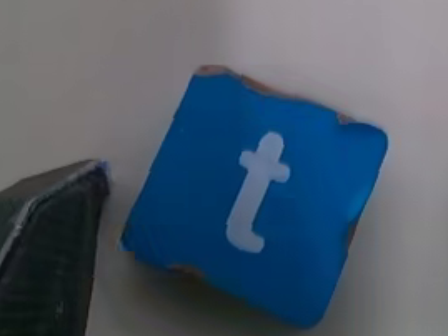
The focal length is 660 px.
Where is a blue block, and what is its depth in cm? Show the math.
Pixel: (262, 178)
Edges: (159, 152), (351, 232)
Size in pixels = √((351 − 159)² + (232 − 152)²) = 208 px
Physical size ≈ 3.0 cm
Distance = focal length × physical size / size in pixels = 660 × 3.0 / 208 = 9.5 cm
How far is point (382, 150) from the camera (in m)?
0.100
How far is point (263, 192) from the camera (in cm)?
9.5
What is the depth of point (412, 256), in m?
0.102
